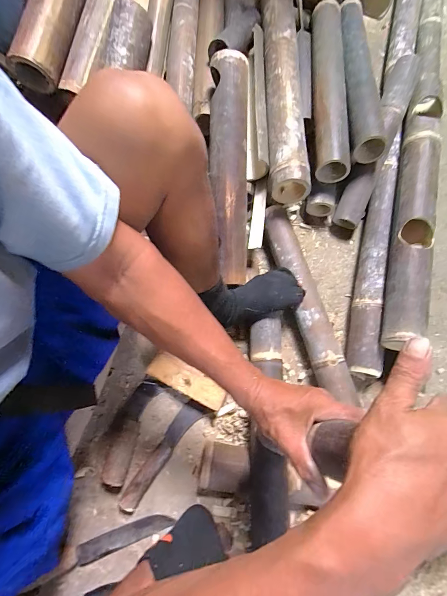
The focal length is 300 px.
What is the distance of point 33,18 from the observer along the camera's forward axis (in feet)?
1.941

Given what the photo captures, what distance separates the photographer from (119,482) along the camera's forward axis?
0.557 m

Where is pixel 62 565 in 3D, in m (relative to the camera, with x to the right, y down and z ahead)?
(-0.280, 0.466, 0.537)

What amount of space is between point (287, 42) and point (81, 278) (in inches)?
31.04

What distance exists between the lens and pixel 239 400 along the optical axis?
0.366 meters

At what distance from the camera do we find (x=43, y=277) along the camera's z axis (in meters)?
0.329

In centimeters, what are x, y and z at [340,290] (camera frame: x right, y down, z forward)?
(28.0, -1.7, 69.9)

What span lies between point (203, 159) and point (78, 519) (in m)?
0.666

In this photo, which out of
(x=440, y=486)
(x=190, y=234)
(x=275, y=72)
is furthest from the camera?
(x=275, y=72)

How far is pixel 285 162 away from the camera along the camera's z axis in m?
0.608

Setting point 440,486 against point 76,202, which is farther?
point 76,202

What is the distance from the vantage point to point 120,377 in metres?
0.651

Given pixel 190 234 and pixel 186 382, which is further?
pixel 186 382

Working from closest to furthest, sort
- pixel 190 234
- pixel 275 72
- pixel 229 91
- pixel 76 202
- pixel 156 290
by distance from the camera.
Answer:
pixel 76 202, pixel 156 290, pixel 190 234, pixel 229 91, pixel 275 72

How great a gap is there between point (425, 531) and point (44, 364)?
15.36 inches

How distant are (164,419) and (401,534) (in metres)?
0.530

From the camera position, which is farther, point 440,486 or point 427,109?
point 427,109

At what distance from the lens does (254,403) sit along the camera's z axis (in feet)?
1.172

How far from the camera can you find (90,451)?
1.977ft

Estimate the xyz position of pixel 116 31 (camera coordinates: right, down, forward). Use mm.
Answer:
(-210, -526, 593)

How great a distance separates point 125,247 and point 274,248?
17.01 inches

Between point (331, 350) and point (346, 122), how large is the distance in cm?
51.4

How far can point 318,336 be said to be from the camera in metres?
0.596
